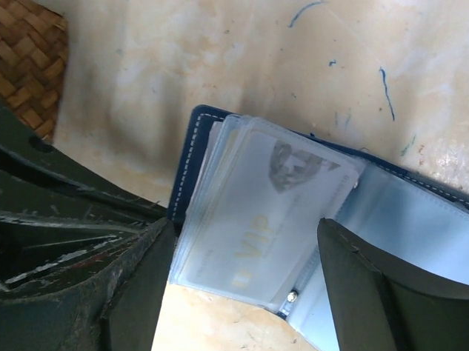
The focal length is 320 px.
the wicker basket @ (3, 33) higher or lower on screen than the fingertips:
higher
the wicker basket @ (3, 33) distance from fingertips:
15.3 centimetres
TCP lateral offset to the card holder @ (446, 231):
right by 8.5 centimetres
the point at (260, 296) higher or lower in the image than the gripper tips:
lower
